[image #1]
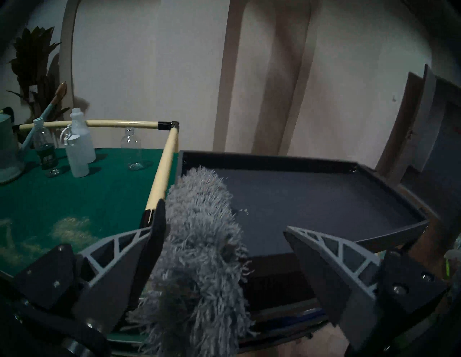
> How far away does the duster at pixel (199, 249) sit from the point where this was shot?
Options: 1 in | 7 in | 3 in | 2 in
7 in
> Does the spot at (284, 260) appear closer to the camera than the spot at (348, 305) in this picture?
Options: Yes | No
No
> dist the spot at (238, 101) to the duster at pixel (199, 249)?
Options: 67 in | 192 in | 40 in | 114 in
67 in
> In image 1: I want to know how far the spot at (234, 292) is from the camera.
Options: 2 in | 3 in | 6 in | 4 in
6 in
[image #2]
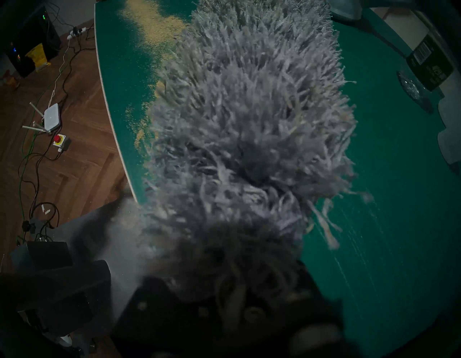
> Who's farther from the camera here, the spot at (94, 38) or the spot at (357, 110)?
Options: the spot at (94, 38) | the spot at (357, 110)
the spot at (94, 38)
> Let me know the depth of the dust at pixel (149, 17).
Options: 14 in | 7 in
7 in
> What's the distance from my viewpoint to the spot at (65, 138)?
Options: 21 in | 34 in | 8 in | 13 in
34 in
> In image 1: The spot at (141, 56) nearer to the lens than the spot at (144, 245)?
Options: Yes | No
No
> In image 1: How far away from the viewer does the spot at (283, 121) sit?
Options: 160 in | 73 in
73 in
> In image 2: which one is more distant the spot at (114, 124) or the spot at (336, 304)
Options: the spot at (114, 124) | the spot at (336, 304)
the spot at (114, 124)
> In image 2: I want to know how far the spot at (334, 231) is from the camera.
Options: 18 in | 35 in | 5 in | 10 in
5 in
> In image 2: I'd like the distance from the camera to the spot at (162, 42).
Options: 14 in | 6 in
6 in
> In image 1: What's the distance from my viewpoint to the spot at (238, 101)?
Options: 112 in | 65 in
65 in
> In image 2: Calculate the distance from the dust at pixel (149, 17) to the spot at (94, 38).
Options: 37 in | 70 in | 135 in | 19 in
70 in
